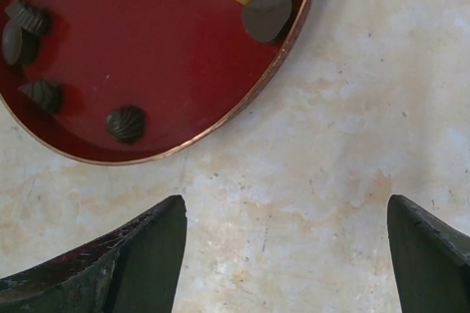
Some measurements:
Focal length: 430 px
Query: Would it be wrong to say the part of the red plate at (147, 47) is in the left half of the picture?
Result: No.
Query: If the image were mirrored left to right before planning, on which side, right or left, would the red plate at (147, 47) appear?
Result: Right.
